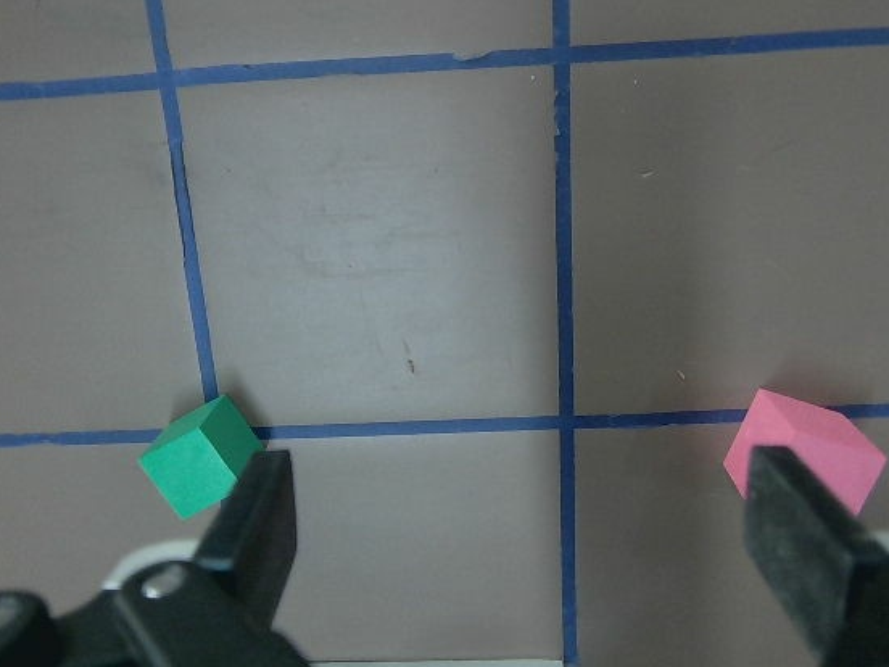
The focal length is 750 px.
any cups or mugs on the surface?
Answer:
No, none in view
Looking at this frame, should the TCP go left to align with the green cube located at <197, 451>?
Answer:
yes
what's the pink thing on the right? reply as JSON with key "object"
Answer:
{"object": "pink block"}
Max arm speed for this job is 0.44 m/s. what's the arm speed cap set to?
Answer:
0.44 m/s
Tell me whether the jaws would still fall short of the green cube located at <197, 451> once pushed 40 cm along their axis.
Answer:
no
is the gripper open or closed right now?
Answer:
The gripper is open, with its fingers wide apart.
